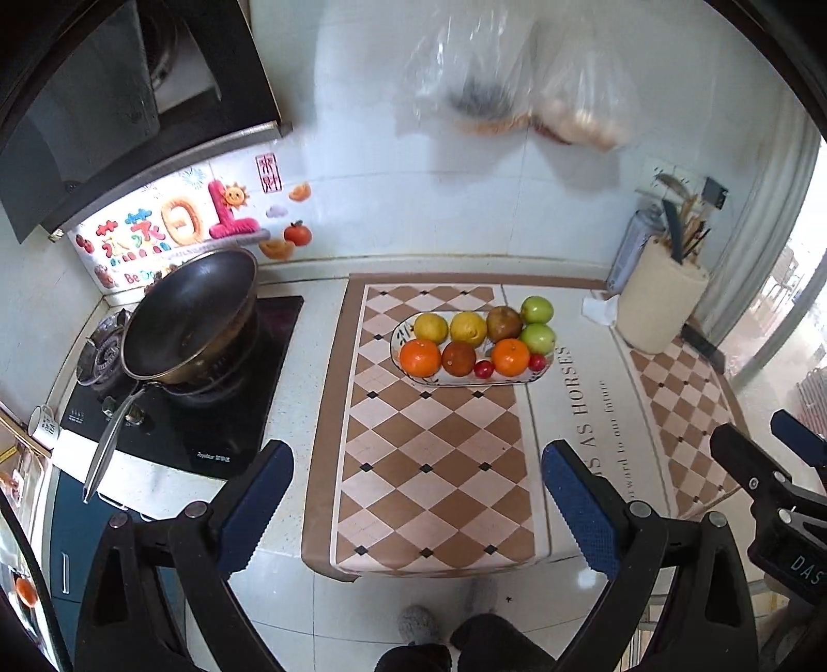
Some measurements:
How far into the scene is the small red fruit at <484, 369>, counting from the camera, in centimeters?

48.6

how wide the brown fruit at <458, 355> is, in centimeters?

5.3

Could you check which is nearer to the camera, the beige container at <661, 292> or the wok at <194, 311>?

beige container

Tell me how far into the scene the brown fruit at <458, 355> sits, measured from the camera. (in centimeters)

47.3

